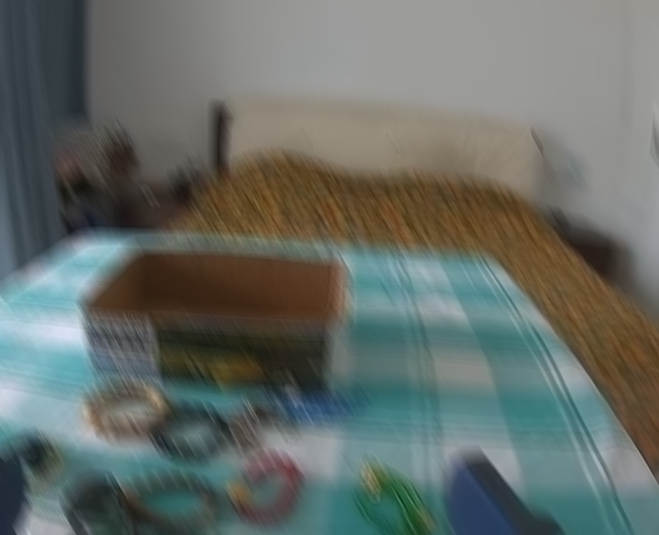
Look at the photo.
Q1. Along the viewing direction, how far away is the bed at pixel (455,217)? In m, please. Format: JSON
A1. {"answer_m": 2.36}

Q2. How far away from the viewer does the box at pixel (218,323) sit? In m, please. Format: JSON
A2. {"answer_m": 0.51}

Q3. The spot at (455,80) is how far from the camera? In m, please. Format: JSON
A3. {"answer_m": 2.61}

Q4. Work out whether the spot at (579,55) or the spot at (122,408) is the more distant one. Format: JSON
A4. {"answer": "spot at (579,55)"}

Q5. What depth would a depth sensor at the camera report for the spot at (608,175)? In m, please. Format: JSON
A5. {"answer_m": 2.74}

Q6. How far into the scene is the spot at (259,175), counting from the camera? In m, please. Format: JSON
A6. {"answer_m": 2.42}

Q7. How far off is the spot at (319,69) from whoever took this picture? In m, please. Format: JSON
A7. {"answer_m": 2.61}

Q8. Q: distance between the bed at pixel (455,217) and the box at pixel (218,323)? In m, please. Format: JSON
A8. {"answer_m": 2.00}

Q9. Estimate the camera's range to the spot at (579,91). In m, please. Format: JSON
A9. {"answer_m": 2.59}

